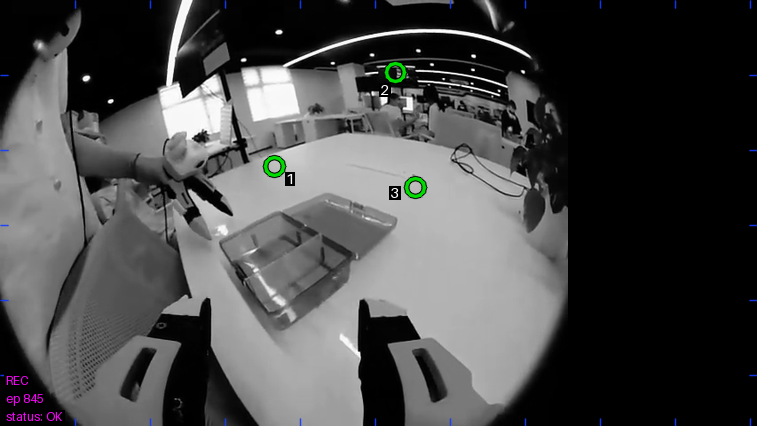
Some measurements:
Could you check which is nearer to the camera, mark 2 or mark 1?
mark 1
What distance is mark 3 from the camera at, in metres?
approx. 0.39 m
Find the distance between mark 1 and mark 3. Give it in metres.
approx. 0.54 m
